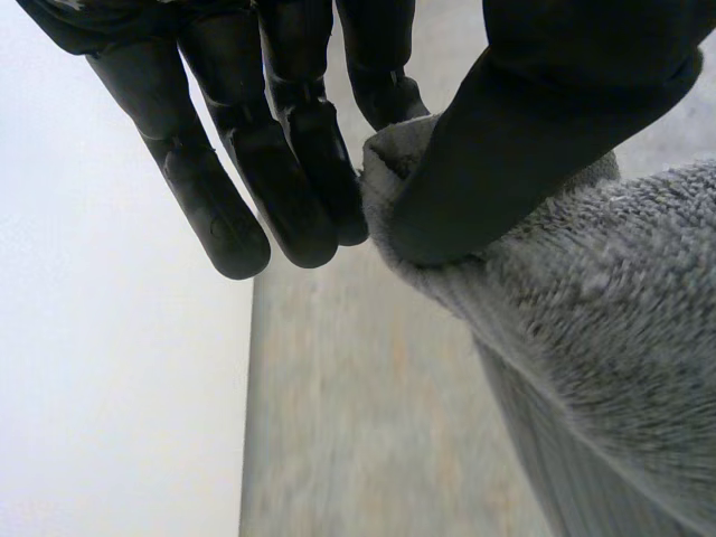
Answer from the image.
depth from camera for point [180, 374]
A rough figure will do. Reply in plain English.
Close to 51 cm.
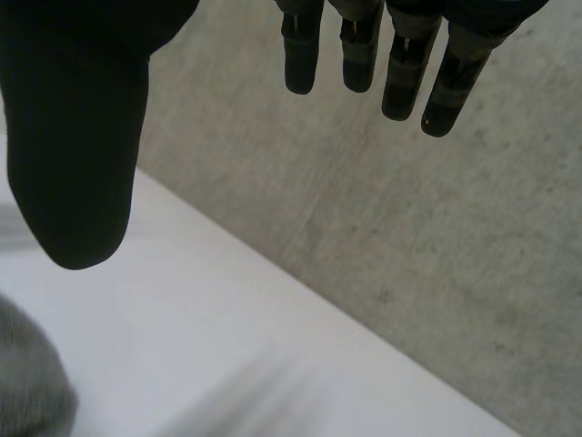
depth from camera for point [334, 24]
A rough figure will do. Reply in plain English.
Close to 69 cm.
